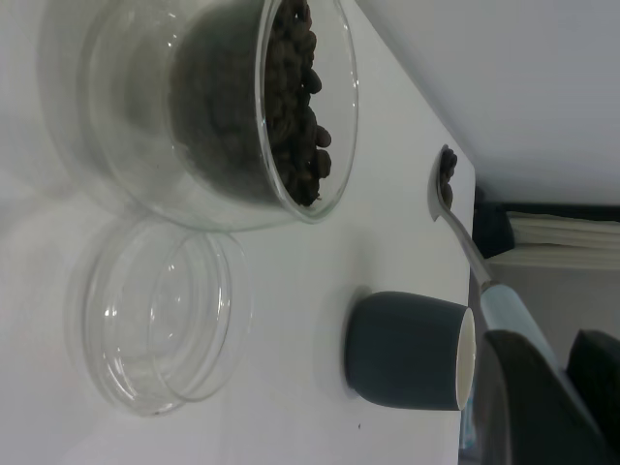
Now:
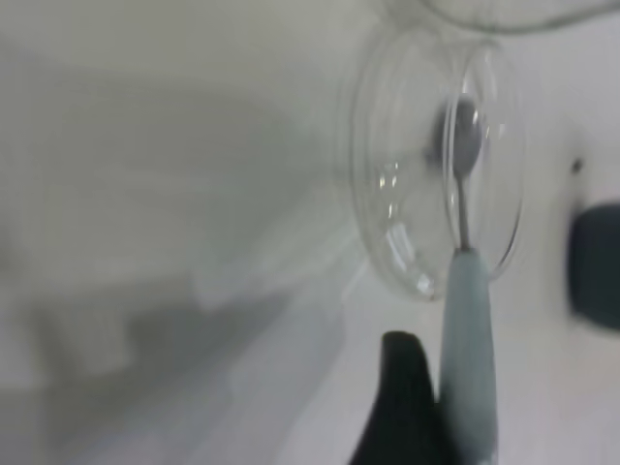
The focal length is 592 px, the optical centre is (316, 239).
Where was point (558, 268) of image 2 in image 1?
[332, 353]
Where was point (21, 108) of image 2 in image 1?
out of view
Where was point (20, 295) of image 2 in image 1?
out of view
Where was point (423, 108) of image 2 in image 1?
[174, 264]
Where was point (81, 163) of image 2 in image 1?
out of view
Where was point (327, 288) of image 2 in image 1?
[64, 421]
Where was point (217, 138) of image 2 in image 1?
out of view
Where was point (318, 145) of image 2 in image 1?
[58, 319]
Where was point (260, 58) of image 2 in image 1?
[1, 272]
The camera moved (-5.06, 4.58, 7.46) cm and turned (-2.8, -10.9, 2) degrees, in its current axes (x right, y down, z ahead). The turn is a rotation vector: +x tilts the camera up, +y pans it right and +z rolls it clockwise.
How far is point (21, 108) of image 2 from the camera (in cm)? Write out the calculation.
Same point in image 1: out of view, so can't triangulate
Estimated depth ≈ 9.3 cm
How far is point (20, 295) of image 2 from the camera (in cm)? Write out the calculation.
Same point in image 1: out of view, so can't triangulate
Estimated depth ≈ 9.5 cm
